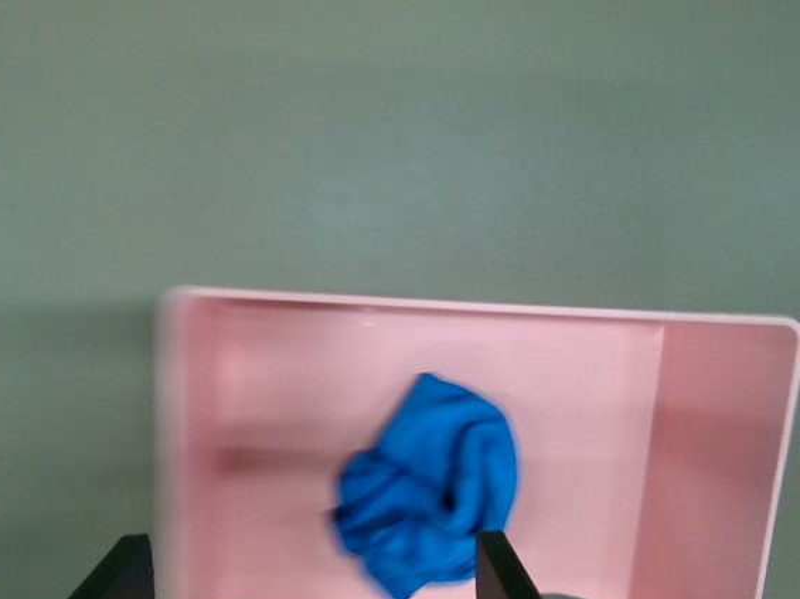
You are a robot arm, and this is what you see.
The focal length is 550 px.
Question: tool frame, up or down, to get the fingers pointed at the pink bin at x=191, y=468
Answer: down

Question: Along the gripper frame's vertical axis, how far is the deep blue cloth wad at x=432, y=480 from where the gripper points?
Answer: down 49mm

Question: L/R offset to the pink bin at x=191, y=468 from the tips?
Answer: left 76mm

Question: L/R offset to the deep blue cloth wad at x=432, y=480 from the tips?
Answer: right 65mm

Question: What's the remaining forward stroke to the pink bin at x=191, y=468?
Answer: 140mm

